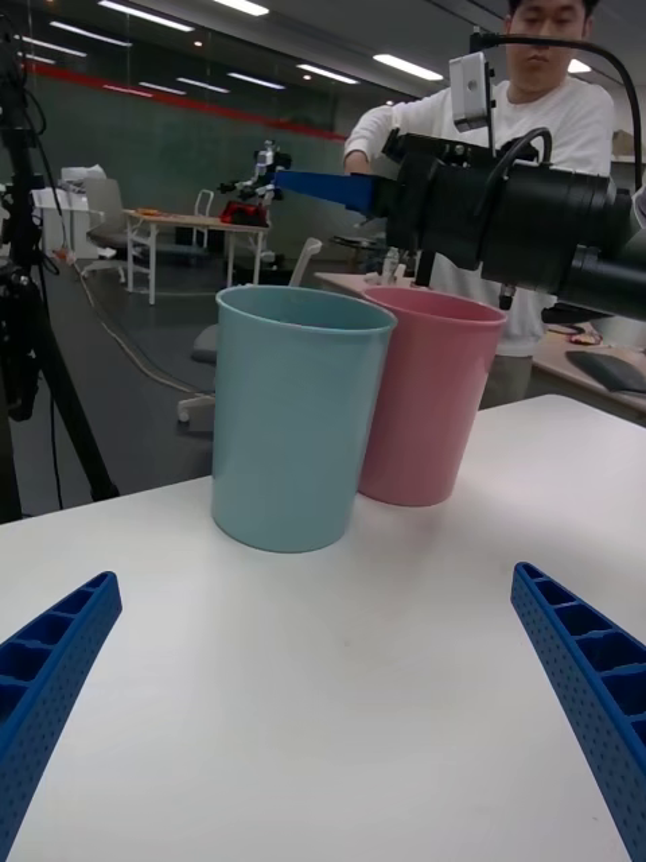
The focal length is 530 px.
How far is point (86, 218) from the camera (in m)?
4.276
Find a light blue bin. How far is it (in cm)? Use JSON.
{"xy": [296, 393], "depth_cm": 38.2}
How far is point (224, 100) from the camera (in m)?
5.115
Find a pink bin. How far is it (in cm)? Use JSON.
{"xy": [438, 364], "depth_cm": 48.1}
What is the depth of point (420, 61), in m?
5.052
